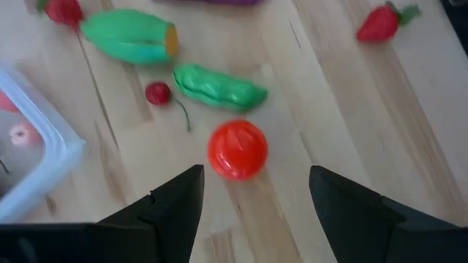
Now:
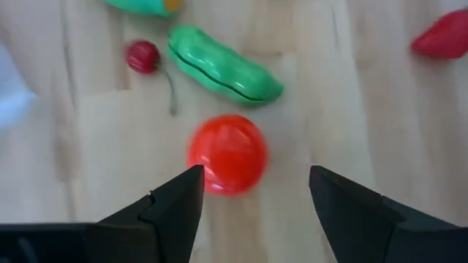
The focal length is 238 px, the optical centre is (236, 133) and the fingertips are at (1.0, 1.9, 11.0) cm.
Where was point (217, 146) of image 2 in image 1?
[228, 145]
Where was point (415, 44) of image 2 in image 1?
[358, 35]
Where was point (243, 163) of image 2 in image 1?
[250, 154]
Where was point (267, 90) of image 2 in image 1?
[254, 96]
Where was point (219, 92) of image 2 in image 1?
[219, 106]
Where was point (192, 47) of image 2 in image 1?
[193, 78]
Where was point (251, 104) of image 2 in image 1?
[247, 109]
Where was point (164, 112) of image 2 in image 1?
[183, 131]
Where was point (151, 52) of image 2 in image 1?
[163, 89]
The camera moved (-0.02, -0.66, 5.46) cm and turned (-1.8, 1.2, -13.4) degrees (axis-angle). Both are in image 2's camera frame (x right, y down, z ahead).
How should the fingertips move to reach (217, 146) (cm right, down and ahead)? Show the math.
Same point in image 1: (228, 145)
Lens distortion: small
With the camera's turn undone = (228, 145) rotated by (1.8, -1.2, 13.4) degrees = (221, 135)
Parallax in y = 135 - 146 = -11 px
Pixels from centre = 135 - 133 = 2 px
Depth = (focal length × move down - pixels from centre × move ahead) / parallax = (238 × (-0.66) - 2 × 5.46) / (-11) = (-157.08 - 10.92) / (-11) = -168 / (-11) = 15.3 cm
Right of the camera = (x - centre x) × depth / focal length = (217 - 236) × 15.3 / 238 = -1.2 cm
Down from the camera = (y - centre y) × depth / focal length = (146 - 133) × 15.3 / 238 = 0.8 cm
Offset = (right, down, depth) - fingertips = (-1.2, 0.8, 15.3) - (1.0, 1.9, 11.0) = (-2.2, -1.1, 4.3) cm
Would the fingertips close on that exact spot? no
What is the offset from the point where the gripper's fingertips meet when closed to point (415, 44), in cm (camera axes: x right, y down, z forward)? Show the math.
Same point in image 1: (358, 35)
Lens distortion: small
With the camera's turn undone = (358, 35) rotated by (1.8, -1.2, 13.4) degrees = (373, 58)
Parallax in x = 373 - 415 = -42 px
Pixels from centre = 373 - 236 = 137 px
Depth = (focal length × move right - pixels from centre × move ahead) / parallax = (238 × (-0.02) - 137 × 5.46) / (-42) = (-4.76 - 748.02) / (-42) = -752.78 / (-42) = 17.9 cm
Right of the camera ≈ 13.7 cm
Down from the camera ≈ -6.9 cm
Offset = (right, down, depth) - fingertips = (13.7, -6.9, 17.9) - (1.0, 1.9, 11.0) = (12.7, -8.8, 6.9) cm
Would the fingertips close on that exact spot? no
